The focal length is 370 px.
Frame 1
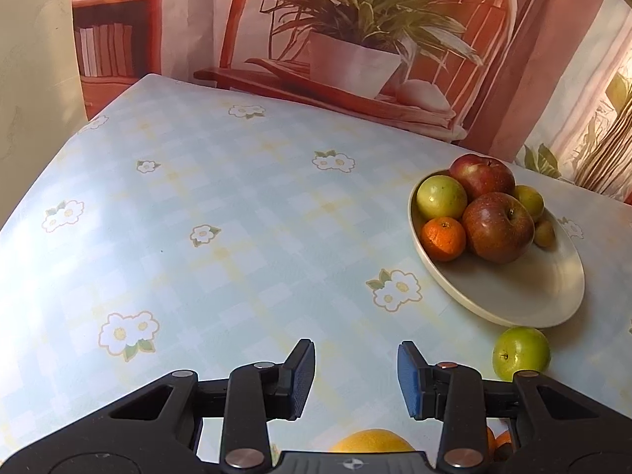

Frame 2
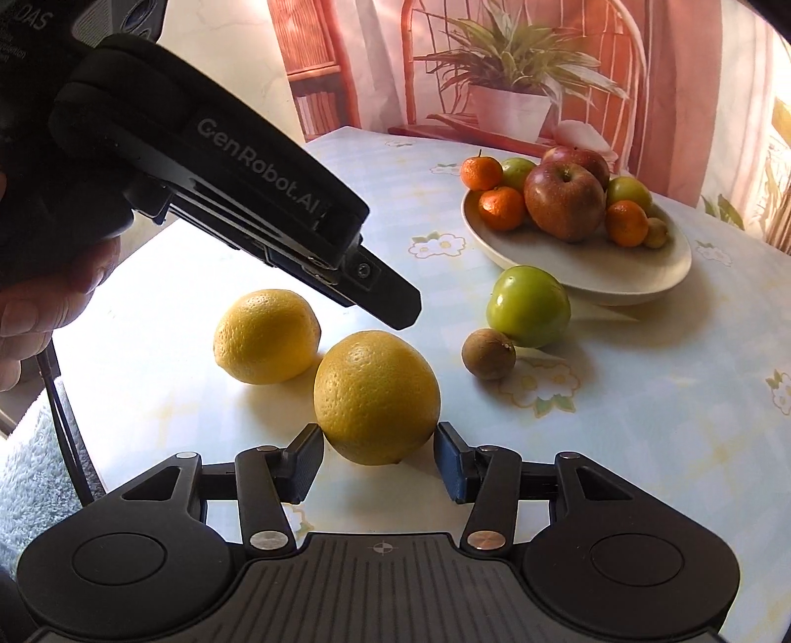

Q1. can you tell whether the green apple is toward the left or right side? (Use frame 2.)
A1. right

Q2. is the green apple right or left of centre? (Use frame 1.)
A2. right

